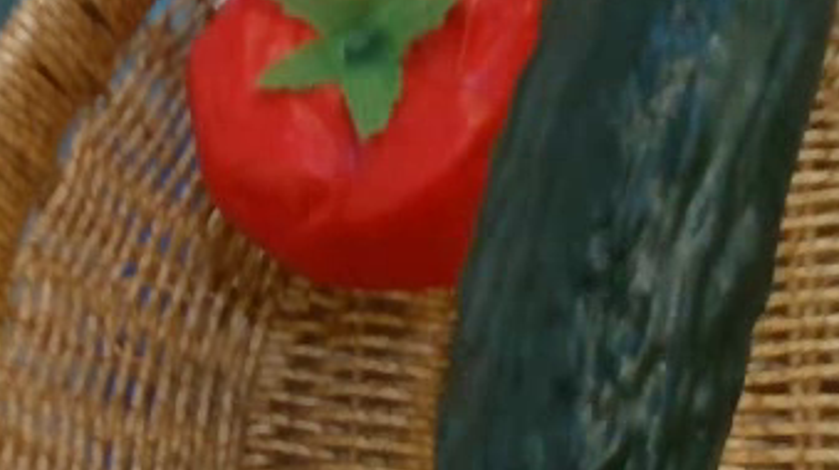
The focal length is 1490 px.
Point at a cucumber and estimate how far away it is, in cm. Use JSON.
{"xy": [612, 293], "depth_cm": 14.5}
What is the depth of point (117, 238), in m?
0.30
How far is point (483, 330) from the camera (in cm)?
15.4
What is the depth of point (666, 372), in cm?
14.6
